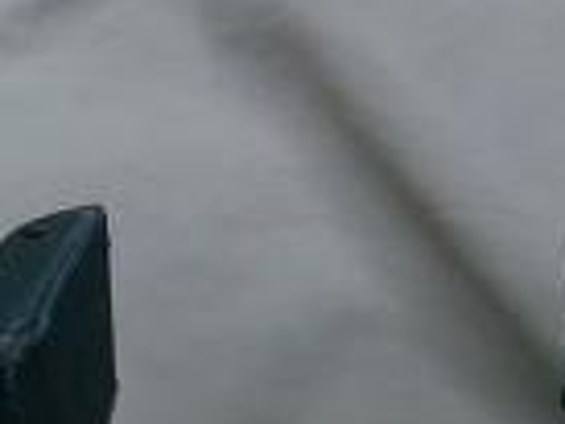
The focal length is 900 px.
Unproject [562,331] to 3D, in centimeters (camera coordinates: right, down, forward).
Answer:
(4.9, 2.1, 15.8)

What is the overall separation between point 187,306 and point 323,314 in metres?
0.03

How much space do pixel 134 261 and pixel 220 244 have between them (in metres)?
0.02

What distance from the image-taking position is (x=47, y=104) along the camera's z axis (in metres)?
0.20

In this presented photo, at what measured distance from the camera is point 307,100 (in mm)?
196

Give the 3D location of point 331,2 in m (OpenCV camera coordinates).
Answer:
(0.012, -0.050, 0.215)

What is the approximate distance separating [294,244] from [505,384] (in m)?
0.05

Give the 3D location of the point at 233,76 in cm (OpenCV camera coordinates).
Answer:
(-1.1, -3.0, 20.2)

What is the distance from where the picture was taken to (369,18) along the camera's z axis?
211 mm

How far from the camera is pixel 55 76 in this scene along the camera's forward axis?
0.20 metres

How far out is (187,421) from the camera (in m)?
0.15

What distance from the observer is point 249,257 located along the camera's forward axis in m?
0.17

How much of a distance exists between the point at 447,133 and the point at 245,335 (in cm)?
6.2

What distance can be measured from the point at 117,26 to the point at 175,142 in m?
0.04

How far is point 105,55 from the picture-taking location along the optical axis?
20.8 cm

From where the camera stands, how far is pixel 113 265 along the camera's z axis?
0.17m

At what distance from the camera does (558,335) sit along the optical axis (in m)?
0.16

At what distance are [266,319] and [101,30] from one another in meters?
0.09
